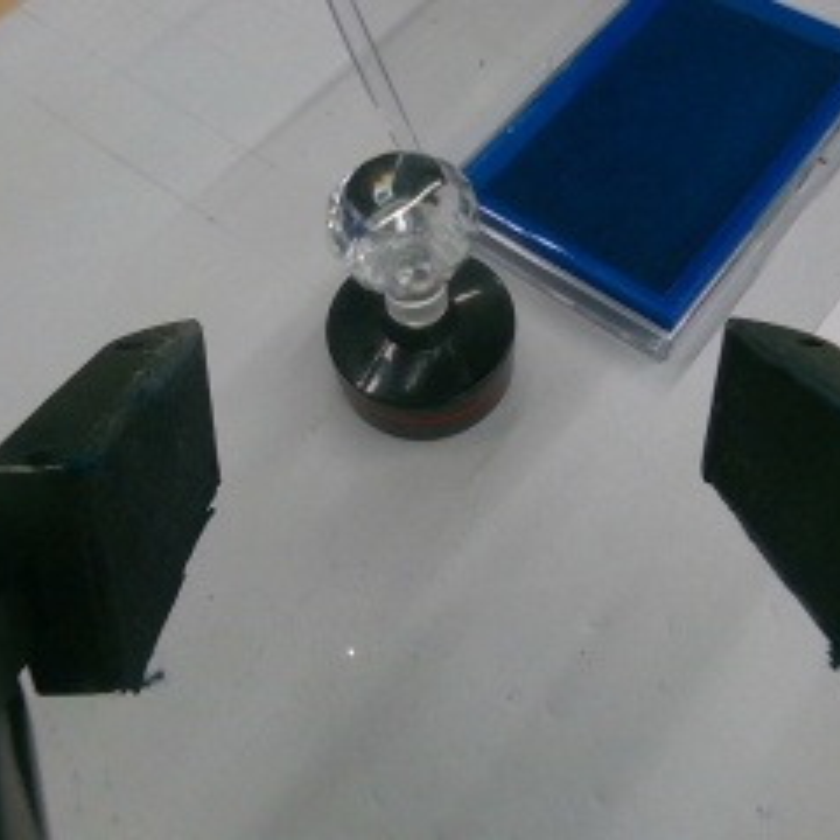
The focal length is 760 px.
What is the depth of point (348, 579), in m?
0.202
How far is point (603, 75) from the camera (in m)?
0.253
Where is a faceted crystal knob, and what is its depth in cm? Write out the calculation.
Pixel: (400, 215)
Endpoints: (358, 281), (465, 175)
Size in the image = √((465 - 358)² + (281 - 175)²) = 151 px
Real size ≈ 3.4 cm
Depth = focal length · real size / size in the image = 760 · 3.4 / 151 = 17.1 cm
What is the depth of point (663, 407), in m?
0.217
